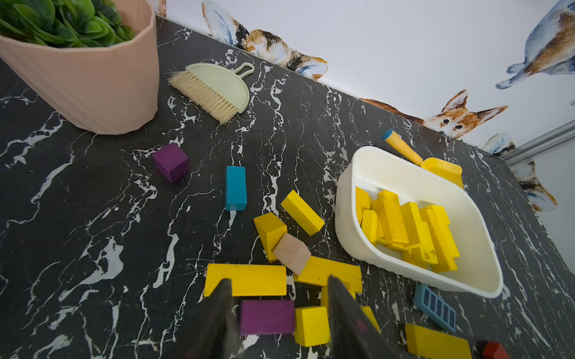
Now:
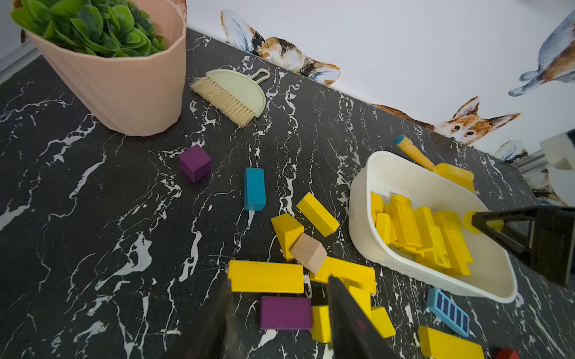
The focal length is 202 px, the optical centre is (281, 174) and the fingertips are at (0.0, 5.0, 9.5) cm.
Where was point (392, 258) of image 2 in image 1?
[377, 257]
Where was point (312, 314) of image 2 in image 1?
[295, 316]
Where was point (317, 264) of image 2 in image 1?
[300, 265]
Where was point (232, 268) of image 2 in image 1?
[211, 272]
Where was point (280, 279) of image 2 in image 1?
[261, 282]
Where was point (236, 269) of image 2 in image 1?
[215, 273]
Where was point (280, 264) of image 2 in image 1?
[262, 266]
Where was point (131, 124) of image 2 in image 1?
[100, 121]
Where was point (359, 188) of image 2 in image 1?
[345, 184]
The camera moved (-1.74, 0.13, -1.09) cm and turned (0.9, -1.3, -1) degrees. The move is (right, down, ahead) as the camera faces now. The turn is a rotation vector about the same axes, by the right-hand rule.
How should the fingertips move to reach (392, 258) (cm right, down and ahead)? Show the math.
Same point in image 1: (377, 257)
Lens distortion: small
With the camera's turn undone = (377, 257) rotated by (-0.9, 1.3, 1) degrees = (382, 263)
Parallax in x = 382 − 392 = -10 px
Pixels from centre = 382 − 281 = 101 px
Depth = (focal length × move right − pixels from centre × move ahead) ÷ parallax = (202 × (-1.74) − 101 × (-1.09)) ÷ (-10) = (-351.48 − (-110.09)) ÷ (-10) = -241.39 ÷ (-10) = 24.1 cm
Right of the camera ≈ 13.3 cm
Down from the camera ≈ 9.5 cm
From the fingertips = (right, down, depth) − fingertips = (13.3, 9.5, 24.1) − (0.0, 5.0, 9.5) = (13.3, 4.5, 14.6) cm
Would closing now pinch that exact spot? no
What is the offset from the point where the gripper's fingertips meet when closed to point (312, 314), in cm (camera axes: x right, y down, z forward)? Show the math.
Same point in image 1: (295, 316)
Lens distortion: small
With the camera's turn undone = (295, 316) rotated by (-0.9, 1.3, 1) degrees = (297, 321)
Parallax in x = 297 − 312 = -15 px
Pixels from centre = 297 − 281 = 16 px
Depth = (focal length × move right − pixels from centre × move ahead) ÷ parallax = (202 × (-1.74) − 16 × (-1.09)) ÷ (-15) = (-351.48 − (-17.44)) ÷ (-15) = -334.04 ÷ (-15) = 22.3 cm
Right of the camera ≈ 3.5 cm
Down from the camera ≈ 14.5 cm
From the fingertips = (right, down, depth) − fingertips = (3.5, 14.5, 22.3) − (0.0, 5.0, 9.5) = (3.5, 9.5, 12.8) cm
Would closing now pinch that exact spot? no
